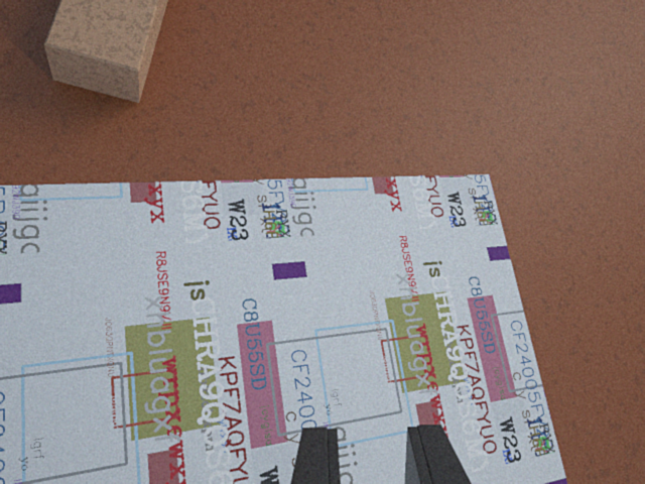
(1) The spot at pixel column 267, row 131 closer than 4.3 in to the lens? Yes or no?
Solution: No
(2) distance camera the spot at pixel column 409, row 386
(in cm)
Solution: 23.8 cm
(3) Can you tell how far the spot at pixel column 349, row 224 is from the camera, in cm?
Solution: 25.3 cm
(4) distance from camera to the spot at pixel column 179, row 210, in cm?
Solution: 22.9 cm
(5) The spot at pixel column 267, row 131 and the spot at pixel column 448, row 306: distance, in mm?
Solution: 120 mm
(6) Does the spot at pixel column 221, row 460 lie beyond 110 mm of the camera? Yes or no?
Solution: Yes
